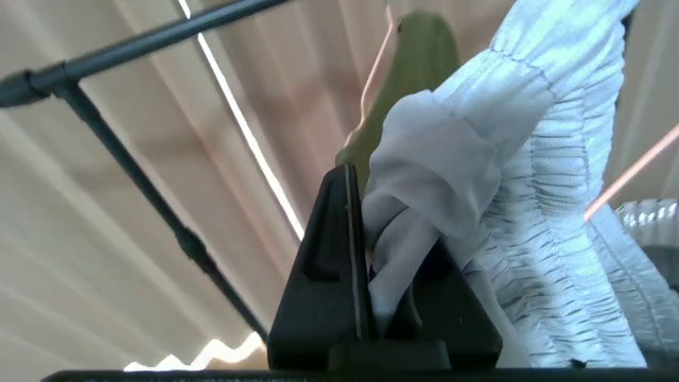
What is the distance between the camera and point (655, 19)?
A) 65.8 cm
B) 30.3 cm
A

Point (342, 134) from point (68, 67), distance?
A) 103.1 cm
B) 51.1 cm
B

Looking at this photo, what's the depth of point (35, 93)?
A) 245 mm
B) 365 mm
B

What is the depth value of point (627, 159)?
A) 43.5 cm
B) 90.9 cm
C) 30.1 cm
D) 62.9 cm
B

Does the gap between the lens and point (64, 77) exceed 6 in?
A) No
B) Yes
B

